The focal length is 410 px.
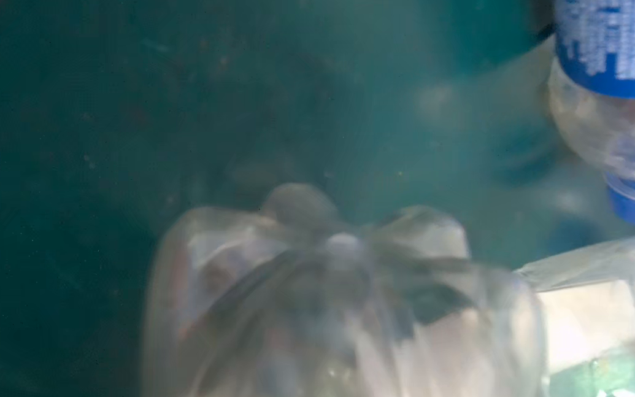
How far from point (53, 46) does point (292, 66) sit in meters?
0.043

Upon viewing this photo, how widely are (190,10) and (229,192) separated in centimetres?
3.3

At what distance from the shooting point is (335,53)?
0.090m

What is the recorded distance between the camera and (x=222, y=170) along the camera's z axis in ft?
0.270

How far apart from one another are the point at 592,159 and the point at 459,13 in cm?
6.3

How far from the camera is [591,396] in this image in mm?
123

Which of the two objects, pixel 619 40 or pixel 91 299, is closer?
pixel 91 299

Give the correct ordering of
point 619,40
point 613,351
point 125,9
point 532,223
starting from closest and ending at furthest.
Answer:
point 125,9 → point 619,40 → point 613,351 → point 532,223

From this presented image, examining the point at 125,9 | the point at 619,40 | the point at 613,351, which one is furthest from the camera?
the point at 613,351

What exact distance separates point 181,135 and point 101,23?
0.021 m

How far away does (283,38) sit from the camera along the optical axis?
0.269ft

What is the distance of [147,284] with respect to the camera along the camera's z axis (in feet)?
0.262

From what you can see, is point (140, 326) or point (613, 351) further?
point (613, 351)

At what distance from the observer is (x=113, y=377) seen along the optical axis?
0.081 meters

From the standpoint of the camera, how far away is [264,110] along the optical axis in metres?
0.084

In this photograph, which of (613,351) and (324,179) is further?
(613,351)

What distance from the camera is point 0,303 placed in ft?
0.213

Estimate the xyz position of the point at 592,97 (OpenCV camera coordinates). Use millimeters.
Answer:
(74, -25, 118)

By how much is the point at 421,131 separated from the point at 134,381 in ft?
0.298

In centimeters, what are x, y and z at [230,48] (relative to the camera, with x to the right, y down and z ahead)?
(-1.6, -2.6, 7.6)

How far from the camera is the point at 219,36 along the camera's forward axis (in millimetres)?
74

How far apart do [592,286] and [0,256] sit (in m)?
0.153

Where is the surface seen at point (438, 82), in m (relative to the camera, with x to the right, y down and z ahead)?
(0.032, -0.029, 0.113)
